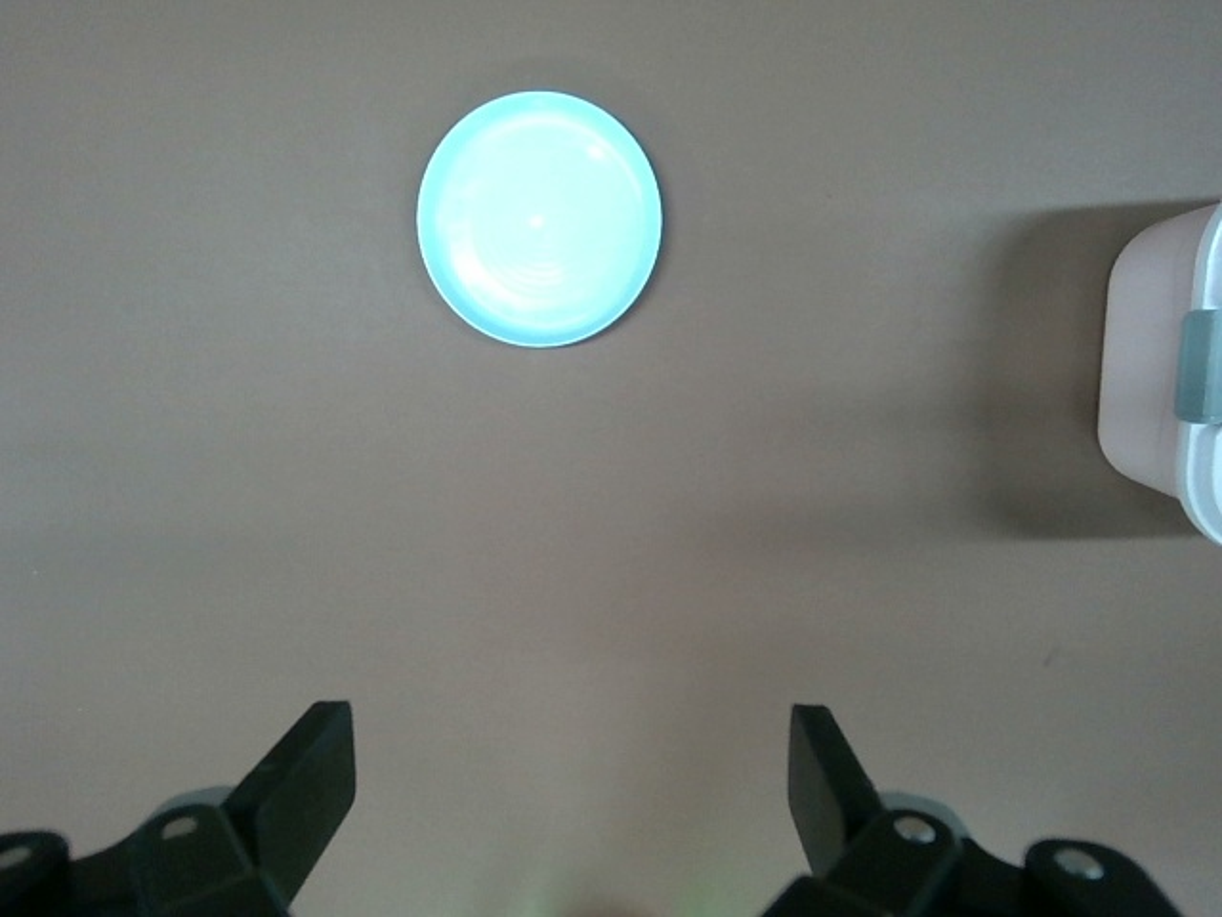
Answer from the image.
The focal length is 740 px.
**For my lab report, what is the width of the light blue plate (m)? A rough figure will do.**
0.18 metres.

